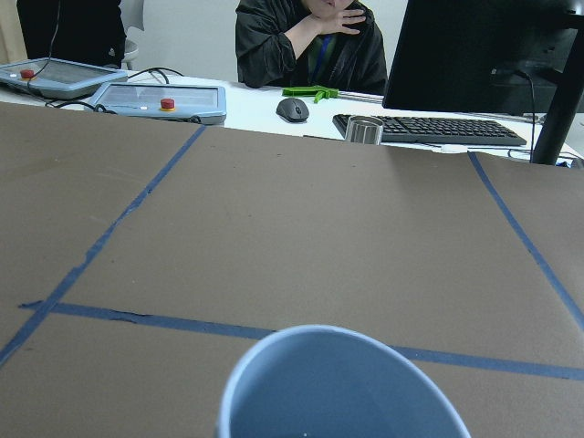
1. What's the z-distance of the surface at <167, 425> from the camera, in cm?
Depth: 22.9 centimetres.
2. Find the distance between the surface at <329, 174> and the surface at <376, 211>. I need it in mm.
I get 94 millimetres.
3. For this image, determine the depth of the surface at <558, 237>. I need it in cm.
The surface at <558, 237> sits about 44.6 centimetres away.
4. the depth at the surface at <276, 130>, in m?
That's 0.949 metres.
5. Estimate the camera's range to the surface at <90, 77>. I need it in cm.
Roughly 105.6 centimetres.
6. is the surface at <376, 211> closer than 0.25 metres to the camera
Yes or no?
no
